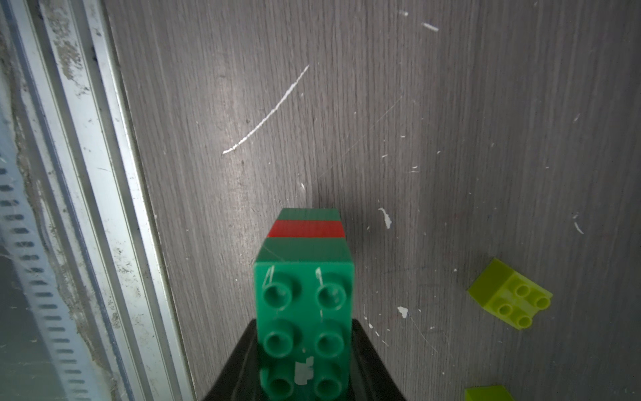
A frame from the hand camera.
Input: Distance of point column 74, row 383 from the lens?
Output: 21.4 centimetres
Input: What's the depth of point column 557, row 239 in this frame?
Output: 14.9 centimetres
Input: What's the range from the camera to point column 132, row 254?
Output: 17.7 centimetres
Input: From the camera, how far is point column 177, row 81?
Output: 14.3 centimetres
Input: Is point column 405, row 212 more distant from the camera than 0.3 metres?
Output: no
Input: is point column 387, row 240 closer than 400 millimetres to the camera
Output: yes
